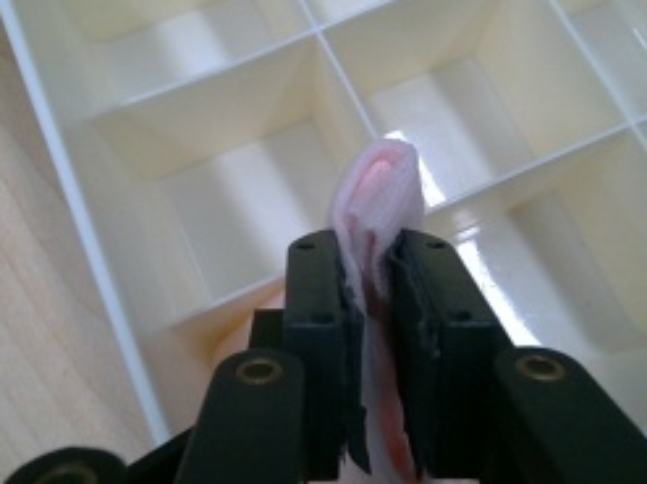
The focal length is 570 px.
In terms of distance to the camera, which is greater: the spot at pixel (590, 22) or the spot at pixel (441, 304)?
The spot at pixel (590, 22) is further away.
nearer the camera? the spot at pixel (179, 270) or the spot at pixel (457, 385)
That's the spot at pixel (457, 385).
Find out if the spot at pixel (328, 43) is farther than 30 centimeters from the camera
No.
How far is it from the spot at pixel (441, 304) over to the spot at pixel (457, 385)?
About 1.1 centimeters.
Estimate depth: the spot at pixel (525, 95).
Around 18.6 centimeters.
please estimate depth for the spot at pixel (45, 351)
About 17.7 centimeters from the camera.
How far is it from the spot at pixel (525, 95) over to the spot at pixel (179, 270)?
I'd say 12.6 centimeters.
